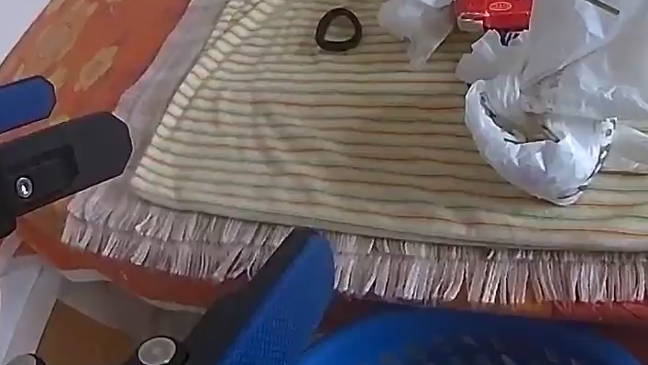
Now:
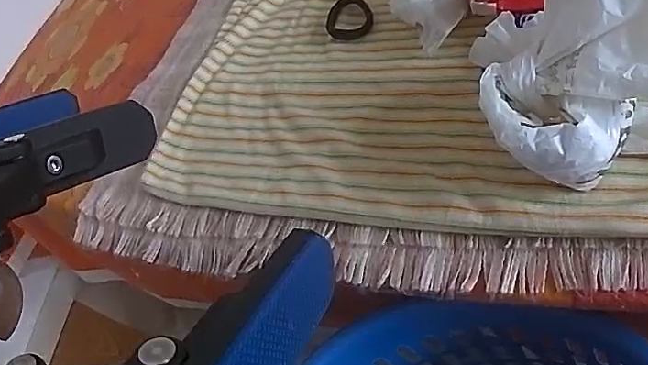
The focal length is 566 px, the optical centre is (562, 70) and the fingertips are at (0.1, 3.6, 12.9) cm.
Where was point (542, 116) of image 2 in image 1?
[525, 133]
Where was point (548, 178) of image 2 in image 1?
[530, 192]
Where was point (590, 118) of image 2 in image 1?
[571, 136]
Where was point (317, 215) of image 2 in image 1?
[304, 223]
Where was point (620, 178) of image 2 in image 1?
[600, 193]
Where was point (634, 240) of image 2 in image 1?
[612, 254]
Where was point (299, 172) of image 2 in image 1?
[287, 180]
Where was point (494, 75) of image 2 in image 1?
[479, 92]
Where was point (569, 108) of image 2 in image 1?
[551, 126]
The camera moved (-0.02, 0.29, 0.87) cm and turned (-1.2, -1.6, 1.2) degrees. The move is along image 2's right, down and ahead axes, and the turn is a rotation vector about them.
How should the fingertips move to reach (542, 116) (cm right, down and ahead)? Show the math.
Same point in image 1: (525, 133)
Lens distortion: small
Without the rotation = (525, 133) rotated by (1.2, 1.6, -1.2) degrees = (542, 122)
Parallax in y = 122 - 116 = 6 px, too small to triangulate
Depth by eye ≈ 25.1 cm
Right of the camera = (x - centre x) · depth / focal length = (542 - 562) · 25.1 / 566 = -0.9 cm
Down from the camera = (y - centre y) · depth / focal length = (116 - 70) · 25.1 / 566 = 2.0 cm
Offset = (right, down, depth) - fingertips = (-0.9, 2.0, 25.1) - (0.1, 3.6, 12.9) = (-1.0, -1.6, 12.2) cm
Between the fingers? no
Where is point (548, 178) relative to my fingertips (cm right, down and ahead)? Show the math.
Same point in image 1: (530, 192)
Lens distortion: small
Without the rotation = (530, 192) rotated by (1.2, 1.6, -1.2) degrees = (548, 180)
Parallax in y = 180 - 178 = 2 px, too small to triangulate
Depth by eye ≈ 24.4 cm
Right of the camera = (x - centre x) · depth / focal length = (548 - 562) · 24.4 / 566 = -0.6 cm
Down from the camera = (y - centre y) · depth / focal length = (178 - 70) · 24.4 / 566 = 4.7 cm
Offset = (right, down, depth) - fingertips = (-0.6, 4.7, 24.4) - (0.1, 3.6, 12.9) = (-0.7, 1.1, 11.5) cm
Between the fingers? no
